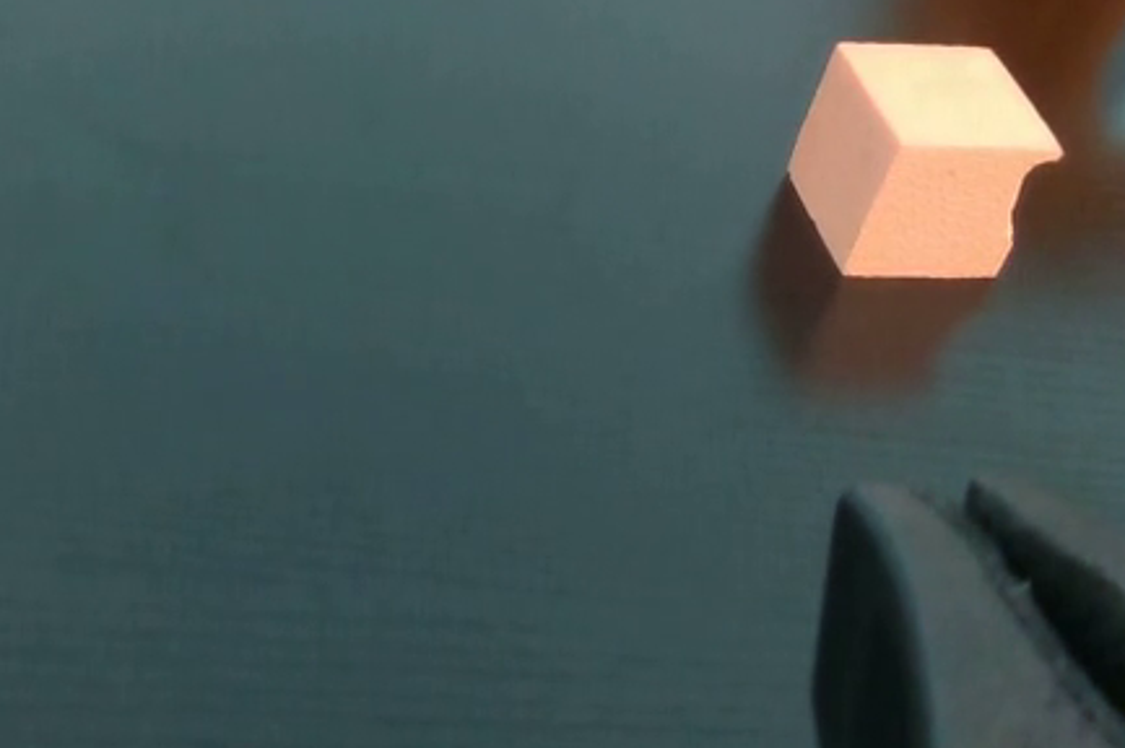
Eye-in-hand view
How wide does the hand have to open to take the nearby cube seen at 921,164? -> 5.6 centimetres
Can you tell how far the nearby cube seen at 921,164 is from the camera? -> 32.2 centimetres
